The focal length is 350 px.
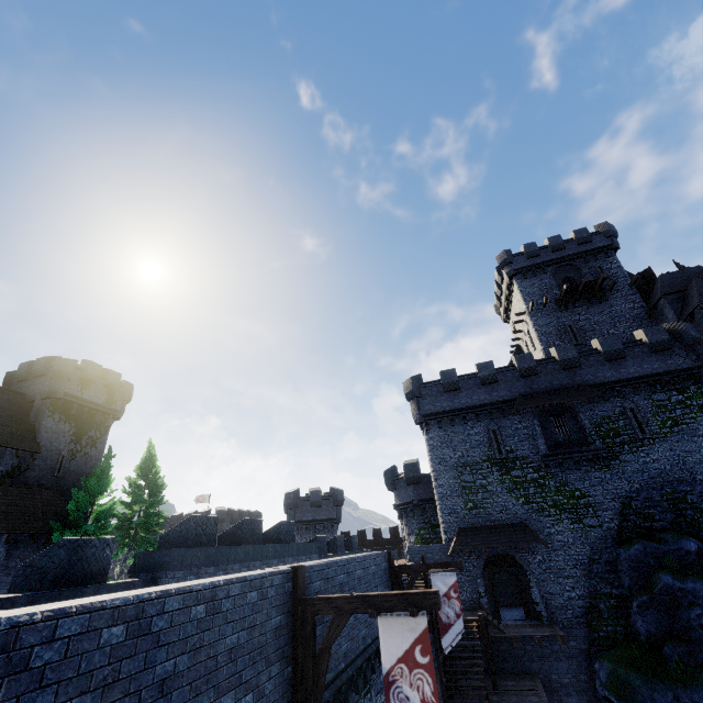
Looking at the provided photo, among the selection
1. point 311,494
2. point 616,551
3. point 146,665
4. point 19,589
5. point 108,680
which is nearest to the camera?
point 108,680

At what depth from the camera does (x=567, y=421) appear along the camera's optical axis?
26.3 m

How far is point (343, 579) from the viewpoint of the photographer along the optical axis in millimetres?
11195

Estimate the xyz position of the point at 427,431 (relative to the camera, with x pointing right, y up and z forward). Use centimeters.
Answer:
(627, -654, 2886)

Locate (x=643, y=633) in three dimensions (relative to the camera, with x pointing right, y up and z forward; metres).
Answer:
(15.00, -14.49, 18.08)

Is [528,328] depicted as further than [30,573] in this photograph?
Yes

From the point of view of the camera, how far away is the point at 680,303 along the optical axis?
29.5 meters

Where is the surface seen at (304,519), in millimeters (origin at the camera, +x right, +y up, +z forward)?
(-5329, -19122, 40125)

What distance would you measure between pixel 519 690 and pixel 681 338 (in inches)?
985

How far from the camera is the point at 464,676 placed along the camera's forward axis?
16969mm

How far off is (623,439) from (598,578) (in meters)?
9.04

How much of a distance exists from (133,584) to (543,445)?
25.6 metres

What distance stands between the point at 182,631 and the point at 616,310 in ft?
133

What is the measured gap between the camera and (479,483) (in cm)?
2592

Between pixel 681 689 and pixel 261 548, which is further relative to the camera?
pixel 681 689

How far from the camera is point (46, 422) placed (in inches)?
1170

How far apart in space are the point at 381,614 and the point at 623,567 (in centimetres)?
2013

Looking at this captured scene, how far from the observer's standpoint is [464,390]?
1138 inches

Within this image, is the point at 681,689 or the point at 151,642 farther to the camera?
the point at 681,689

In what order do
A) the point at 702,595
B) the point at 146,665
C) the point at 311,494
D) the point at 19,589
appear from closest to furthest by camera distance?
1. the point at 146,665
2. the point at 19,589
3. the point at 702,595
4. the point at 311,494

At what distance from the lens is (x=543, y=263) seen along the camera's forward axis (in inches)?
1487

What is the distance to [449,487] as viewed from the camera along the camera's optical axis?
2645cm

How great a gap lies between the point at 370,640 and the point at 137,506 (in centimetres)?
2714
